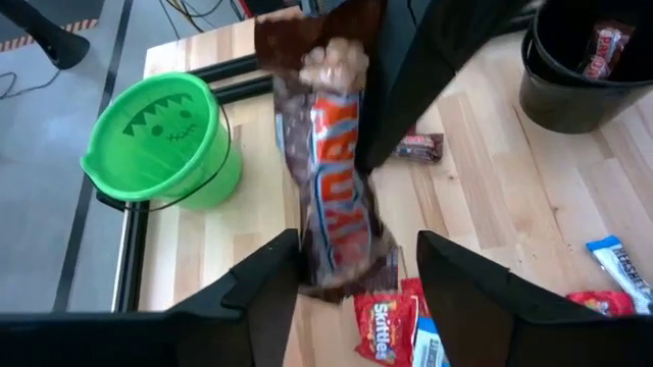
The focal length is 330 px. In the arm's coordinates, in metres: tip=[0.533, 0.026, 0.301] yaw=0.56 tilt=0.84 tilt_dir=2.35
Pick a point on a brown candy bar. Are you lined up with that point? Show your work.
Brown candy bar: at (337, 184)
Spot straight below the gripper: (359, 244)
Offset right in the picture ≈ 0.000 m
Offset up in the picture ≈ 0.007 m
Picture right, in the arm's axes = (cos(yaw), sin(yaw)) = (cos(0.56), sin(0.56)) = (0.847, 0.531)
Picture up, in the arm's axes = (-sin(yaw), cos(yaw)) = (-0.531, 0.847)
Move = offset right × picture right + offset up × picture up = 0.000 × (0.847, 0.531) + 0.007 × (-0.531, 0.847) = (-0.004, 0.006) m
New position = tip + move = (0.533, 0.026) + (-0.004, 0.006) = (0.529, 0.032) m
Length of the move = √((-0.004)² + 0.006²) = 0.007 m
Lined up (within 0.02 m)? 0.007 < 0.02, so yes
